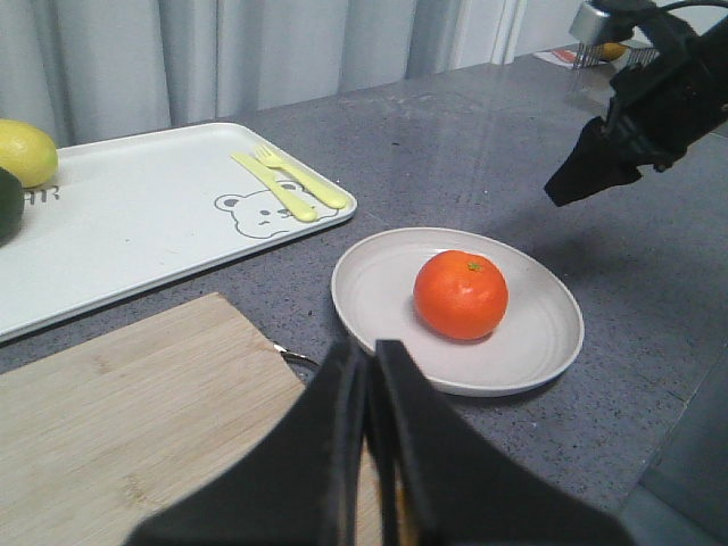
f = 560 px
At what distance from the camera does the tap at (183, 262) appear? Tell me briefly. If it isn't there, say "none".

none

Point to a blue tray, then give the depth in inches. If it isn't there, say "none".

none

How much is the distance from the surface at (594, 462) to the surface at (316, 197)? Tell me briefly.

About 14 in, straight-line.

Which is at a greater distance from the camera, the surface at (110, 188) or the surface at (13, 443)? Tell me briefly.

Looks like the surface at (110, 188).

Locate the plate with one point. If it isn't there, say "none".

(375, 296)

